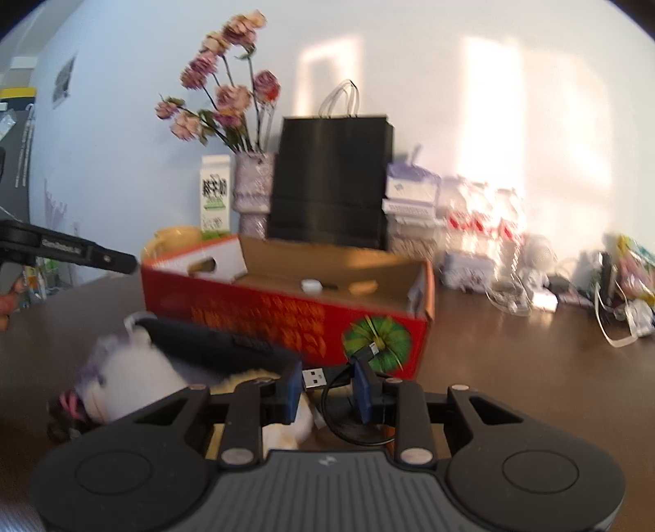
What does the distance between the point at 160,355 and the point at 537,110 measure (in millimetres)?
827

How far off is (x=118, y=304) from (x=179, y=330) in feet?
0.860

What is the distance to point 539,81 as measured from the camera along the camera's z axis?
18.00 inches

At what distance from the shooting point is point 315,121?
596 mm

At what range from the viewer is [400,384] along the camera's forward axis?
94 mm

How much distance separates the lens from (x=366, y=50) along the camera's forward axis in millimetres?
580

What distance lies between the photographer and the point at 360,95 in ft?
2.067

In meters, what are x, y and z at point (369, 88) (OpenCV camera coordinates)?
(0.099, -0.508, 0.616)

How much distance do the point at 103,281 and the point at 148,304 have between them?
9.47 inches

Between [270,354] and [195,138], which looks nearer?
[270,354]

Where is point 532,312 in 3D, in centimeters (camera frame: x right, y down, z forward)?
(37.0, 3.2, 46.3)

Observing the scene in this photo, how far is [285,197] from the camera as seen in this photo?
66.4cm

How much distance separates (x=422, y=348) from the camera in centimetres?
24.7

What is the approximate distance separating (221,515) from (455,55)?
0.841 meters

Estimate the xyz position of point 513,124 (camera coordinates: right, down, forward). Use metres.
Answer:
(0.428, -0.396, 0.527)

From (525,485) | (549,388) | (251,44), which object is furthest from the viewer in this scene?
(251,44)

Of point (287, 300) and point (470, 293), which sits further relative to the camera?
point (470, 293)

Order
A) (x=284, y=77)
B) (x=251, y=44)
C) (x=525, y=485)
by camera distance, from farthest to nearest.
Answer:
(x=284, y=77), (x=251, y=44), (x=525, y=485)

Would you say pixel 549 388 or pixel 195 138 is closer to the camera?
pixel 549 388

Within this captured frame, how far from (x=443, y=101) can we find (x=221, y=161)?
548 mm

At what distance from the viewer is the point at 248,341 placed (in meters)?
0.221

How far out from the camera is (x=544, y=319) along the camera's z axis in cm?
44.0

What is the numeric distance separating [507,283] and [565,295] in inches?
6.75
